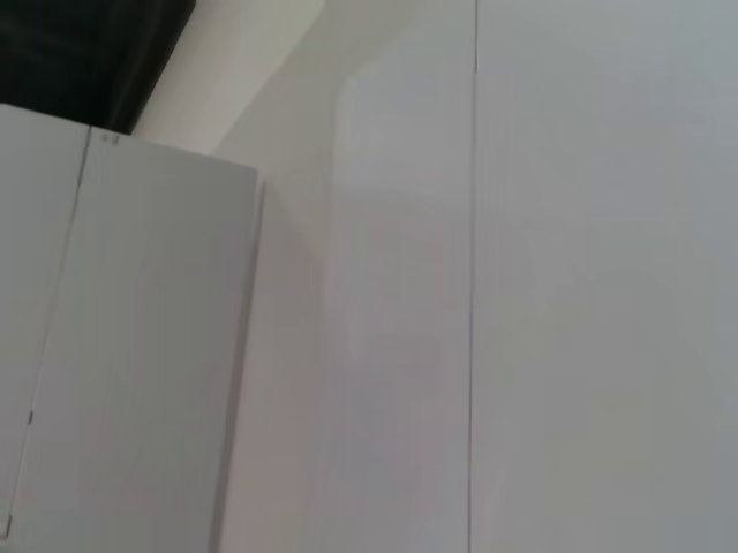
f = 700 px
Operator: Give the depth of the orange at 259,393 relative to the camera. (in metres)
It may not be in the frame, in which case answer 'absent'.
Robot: absent
